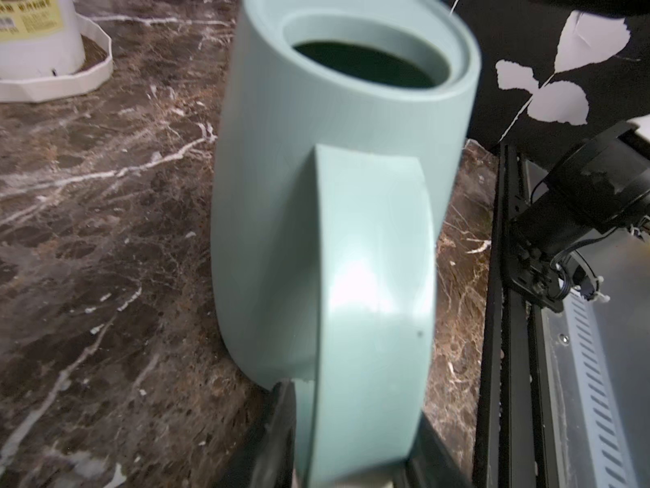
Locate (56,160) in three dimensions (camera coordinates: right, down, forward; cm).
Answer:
(-21.1, -6.2, 22.7)

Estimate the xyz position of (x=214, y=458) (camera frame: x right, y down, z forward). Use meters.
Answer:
(-0.057, 0.105, 0.150)

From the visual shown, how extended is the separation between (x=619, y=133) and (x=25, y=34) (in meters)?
0.54

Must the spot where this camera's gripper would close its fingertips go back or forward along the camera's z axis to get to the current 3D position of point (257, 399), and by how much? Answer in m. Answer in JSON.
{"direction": "forward", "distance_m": 0.075}

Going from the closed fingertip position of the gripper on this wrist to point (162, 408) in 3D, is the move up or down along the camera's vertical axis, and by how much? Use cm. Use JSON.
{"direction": "down", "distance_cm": 3.6}

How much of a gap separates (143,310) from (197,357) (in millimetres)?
46

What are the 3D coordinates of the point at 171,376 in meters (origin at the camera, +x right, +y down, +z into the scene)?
(-0.088, 0.071, 0.166)

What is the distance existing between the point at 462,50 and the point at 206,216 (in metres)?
0.21

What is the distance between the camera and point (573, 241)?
1.018 ft

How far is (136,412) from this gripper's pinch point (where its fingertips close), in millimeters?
124

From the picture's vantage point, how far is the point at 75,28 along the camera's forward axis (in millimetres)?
273

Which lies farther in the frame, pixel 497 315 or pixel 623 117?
pixel 623 117

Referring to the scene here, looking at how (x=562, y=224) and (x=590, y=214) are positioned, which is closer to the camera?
(x=590, y=214)

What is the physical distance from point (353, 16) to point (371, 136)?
5.0 cm

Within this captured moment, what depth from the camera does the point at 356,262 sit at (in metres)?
0.06

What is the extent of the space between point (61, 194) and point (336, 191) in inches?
9.73

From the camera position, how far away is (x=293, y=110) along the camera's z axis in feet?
0.23

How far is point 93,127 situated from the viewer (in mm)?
257

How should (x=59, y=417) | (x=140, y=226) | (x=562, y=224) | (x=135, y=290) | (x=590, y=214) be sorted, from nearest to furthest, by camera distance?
(x=59, y=417) → (x=135, y=290) → (x=140, y=226) → (x=590, y=214) → (x=562, y=224)

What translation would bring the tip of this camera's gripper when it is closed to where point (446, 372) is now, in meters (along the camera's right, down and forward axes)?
(0.093, 0.049, 0.121)

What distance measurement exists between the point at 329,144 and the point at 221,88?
14.10 inches

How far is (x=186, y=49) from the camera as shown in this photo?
39.0cm

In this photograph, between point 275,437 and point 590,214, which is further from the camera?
point 590,214

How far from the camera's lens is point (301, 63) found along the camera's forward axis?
0.214ft

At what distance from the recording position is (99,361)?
16.1 cm

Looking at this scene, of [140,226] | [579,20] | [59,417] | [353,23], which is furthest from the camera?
[579,20]

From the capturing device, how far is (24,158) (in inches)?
8.64
